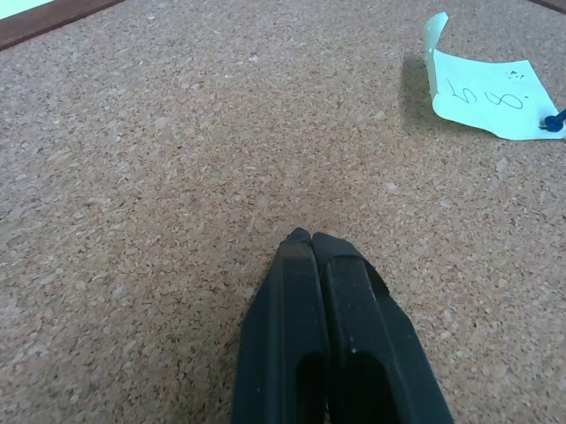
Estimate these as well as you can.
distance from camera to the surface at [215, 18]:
17 cm
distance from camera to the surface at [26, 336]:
9 cm
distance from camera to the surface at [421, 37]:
17 cm
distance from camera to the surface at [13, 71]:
14 cm
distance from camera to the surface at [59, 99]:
13 cm
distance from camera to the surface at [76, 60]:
15 cm
